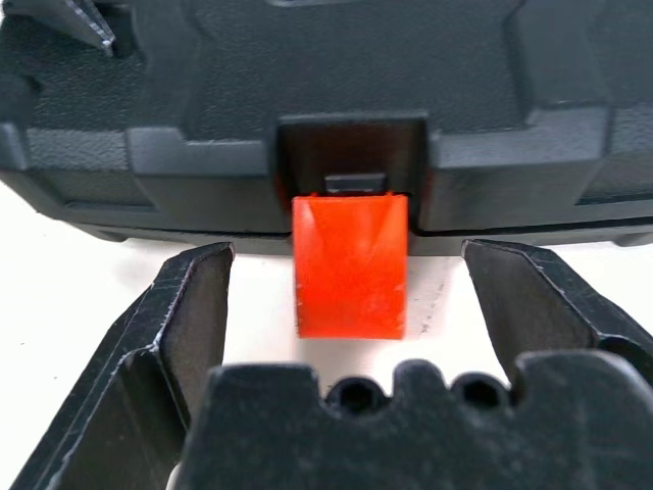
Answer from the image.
- How much distance separates the camera from pixel 480,382?
- 0.056 meters
- I'd like to know how much farther pixel 31,413 is than pixel 59,137 from where the camera is.
- 0.039 meters
- Which is nearer to us in this shot, pixel 237,226 or pixel 432,27?
- Pixel 432,27
- Camera-to-pixel 164,58 range?
- 0.099 meters
- Along the viewing direction, how far away is pixel 72,34?
- 0.107 meters
- I'm wondering how far pixel 480,382 is from pixel 72,34.
- 0.128 meters
